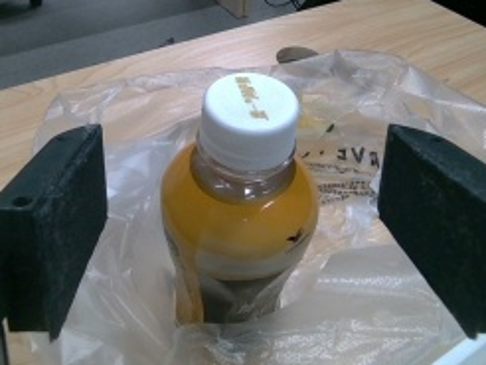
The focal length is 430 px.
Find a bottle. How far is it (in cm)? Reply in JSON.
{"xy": [240, 208], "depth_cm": 13.8}
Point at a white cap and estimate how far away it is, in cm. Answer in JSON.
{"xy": [251, 103], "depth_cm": 12.9}
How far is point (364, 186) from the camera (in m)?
0.311
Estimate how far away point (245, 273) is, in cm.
14.4
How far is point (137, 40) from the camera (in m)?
1.610
